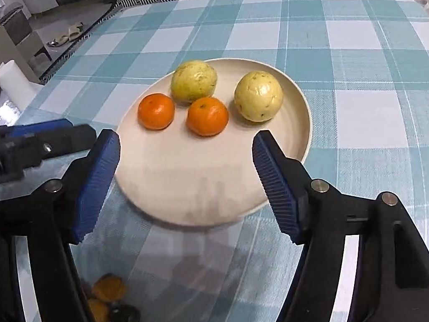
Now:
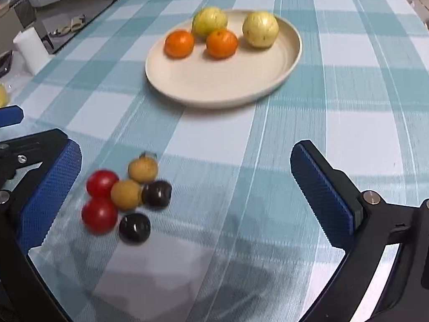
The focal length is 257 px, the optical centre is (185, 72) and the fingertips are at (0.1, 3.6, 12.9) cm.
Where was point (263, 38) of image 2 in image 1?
[261, 115]
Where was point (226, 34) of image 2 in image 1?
[212, 106]
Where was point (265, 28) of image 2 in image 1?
[264, 103]
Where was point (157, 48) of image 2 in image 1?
[131, 115]
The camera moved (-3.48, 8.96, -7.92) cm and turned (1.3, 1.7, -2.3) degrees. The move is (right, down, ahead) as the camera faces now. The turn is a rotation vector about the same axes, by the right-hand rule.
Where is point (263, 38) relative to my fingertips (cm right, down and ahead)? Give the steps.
Match in image 1: (261, 115)
Lens distortion: small
Corrected for the turn = (261, 115) rotated by (-1.3, -1.7, 2.3) degrees = (251, 123)
Parallax in y = 123 − 38 = 85 px
Pixels from centre = 123 − 72 = 51 px
Depth = (focal length × move down − pixels from centre × move ahead) ÷ parallax = (257 × 8.96 − 51 × (-7.92)) ÷ 85 = (2302.72 − (-403.92)) ÷ 85 = 2706.64 ÷ 85 = 31.8 cm
Right of the camera ≈ 10.1 cm
Down from the camera ≈ -4.4 cm
Offset = (right, down, depth) − fingertips = (10.1, -4.4, 31.8) − (0.1, 3.6, 12.9) = (10.0, -8.0, 18.9) cm
Between the fingers? no
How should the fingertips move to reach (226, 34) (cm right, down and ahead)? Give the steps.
Match in image 1: (212, 106)
Lens distortion: small
Corrected for the turn = (212, 106) rotated by (-1.3, -1.7, 2.3) degrees = (203, 113)
Parallax in y = 113 − 34 = 79 px
Pixels from centre = 113 − 72 = 41 px
Depth = (focal length × move down − pixels from centre × move ahead) ÷ parallax = (257 × 8.96 − 41 × (-7.92)) ÷ 79 = (2302.72 − (-324.72)) ÷ 79 = 2627.44 ÷ 79 = 33.3 cm
Right of the camera = (x − centre x) × depth ÷ focal length = (226 − 185) × 33.3 ÷ 257 = 5.3 cm
Down from the camera = (y − centre y) × depth ÷ focal length = (34 − 72) × 33.3 ÷ 257 = -4.9 cm
Offset = (right, down, depth) − fingertips = (5.3, -4.9, 33.3) − (0.1, 3.6, 12.9) = (5.2, -8.5, 20.4) cm
Between the fingers? no
